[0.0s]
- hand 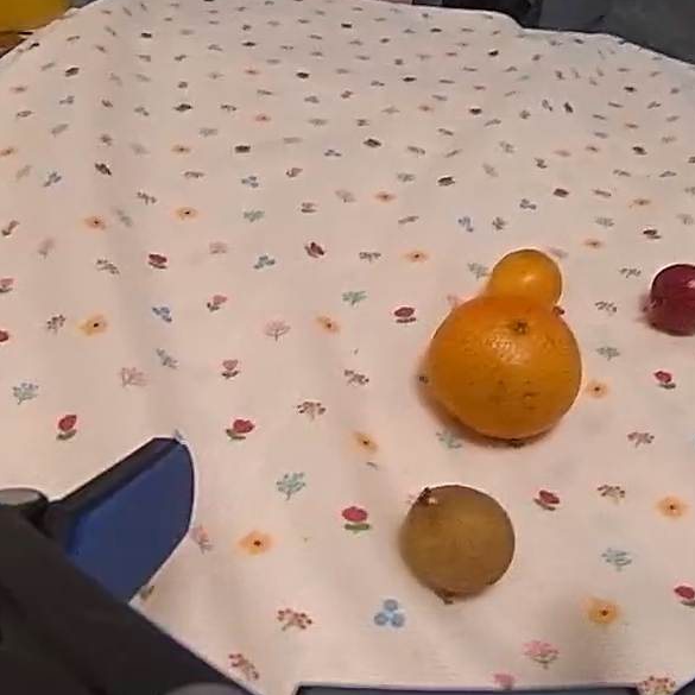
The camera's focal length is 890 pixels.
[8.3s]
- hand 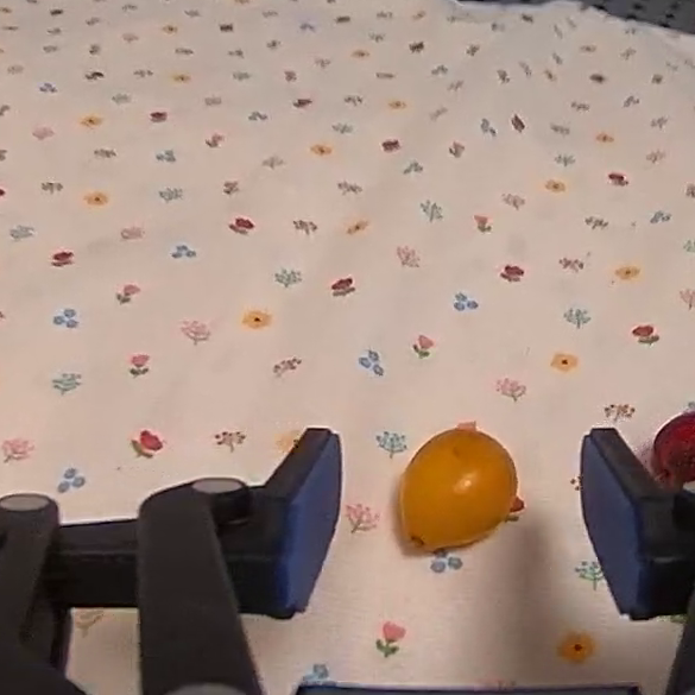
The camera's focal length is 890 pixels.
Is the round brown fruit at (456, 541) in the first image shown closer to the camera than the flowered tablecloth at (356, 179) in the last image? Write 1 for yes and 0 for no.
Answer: 1
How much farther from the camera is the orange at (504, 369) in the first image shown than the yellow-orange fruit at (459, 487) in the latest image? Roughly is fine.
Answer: 52 millimeters.
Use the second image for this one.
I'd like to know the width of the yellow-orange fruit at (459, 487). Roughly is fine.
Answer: 26 millimeters.
